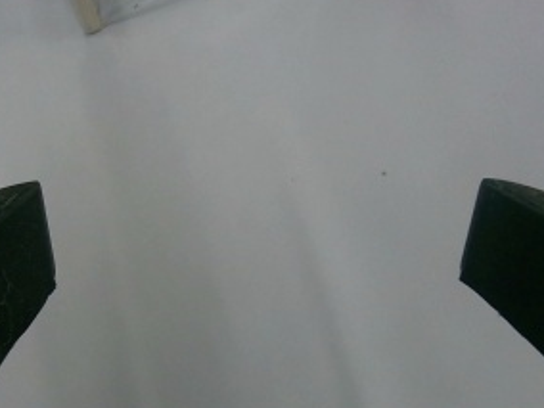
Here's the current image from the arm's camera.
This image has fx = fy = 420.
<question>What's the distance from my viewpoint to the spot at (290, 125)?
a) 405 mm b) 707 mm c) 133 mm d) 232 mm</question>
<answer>d</answer>
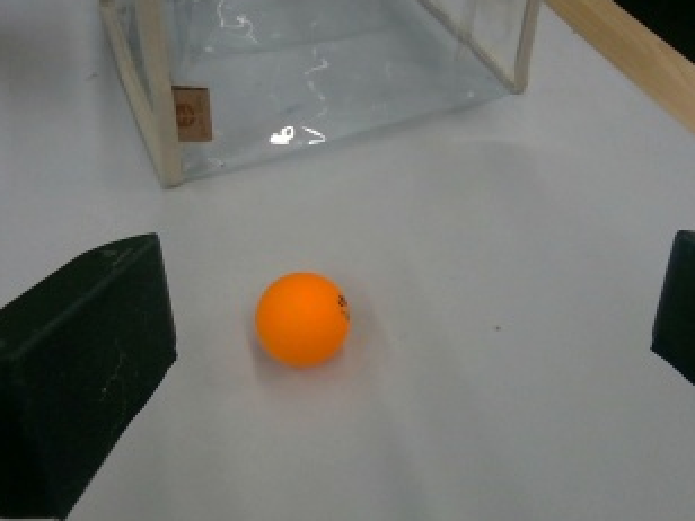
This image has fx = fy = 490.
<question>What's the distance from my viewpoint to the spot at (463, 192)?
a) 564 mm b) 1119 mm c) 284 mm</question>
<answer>c</answer>
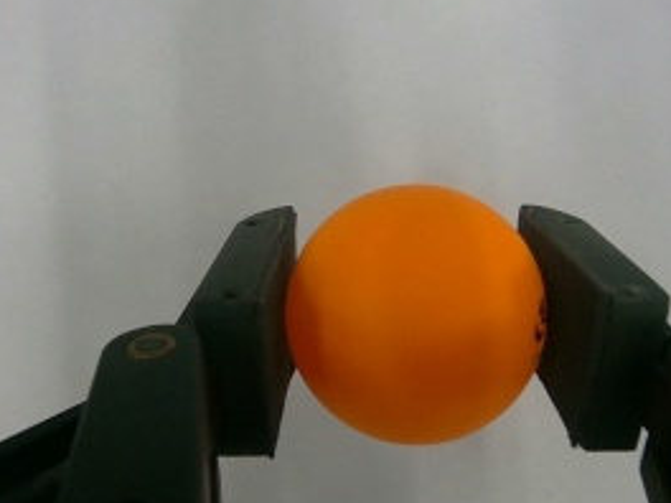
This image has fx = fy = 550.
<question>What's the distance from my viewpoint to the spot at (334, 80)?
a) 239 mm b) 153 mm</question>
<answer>b</answer>
